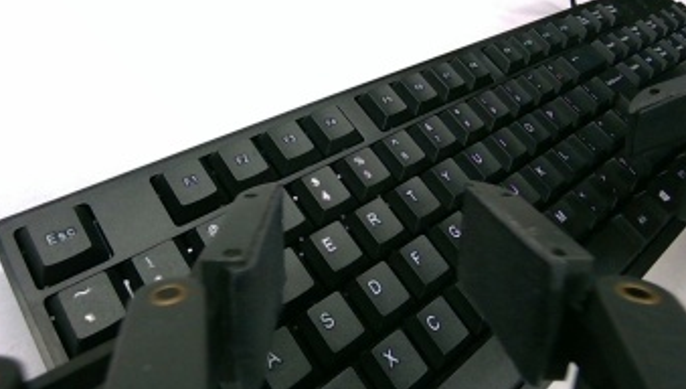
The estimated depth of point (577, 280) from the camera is 7.0 cm.
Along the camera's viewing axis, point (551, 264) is 7.0 cm out.
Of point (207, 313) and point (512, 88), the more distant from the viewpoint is point (512, 88).
